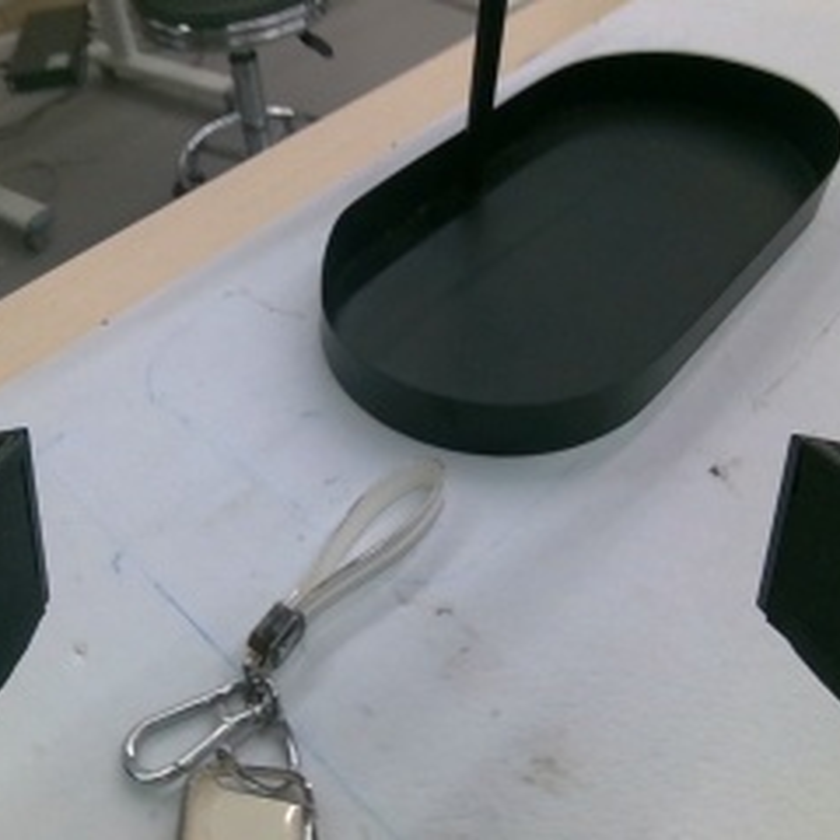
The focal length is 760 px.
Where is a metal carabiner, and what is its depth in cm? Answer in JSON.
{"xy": [250, 691], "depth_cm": 23.2}
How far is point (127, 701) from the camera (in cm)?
24.1
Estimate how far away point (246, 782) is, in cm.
22.0
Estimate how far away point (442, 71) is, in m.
0.532
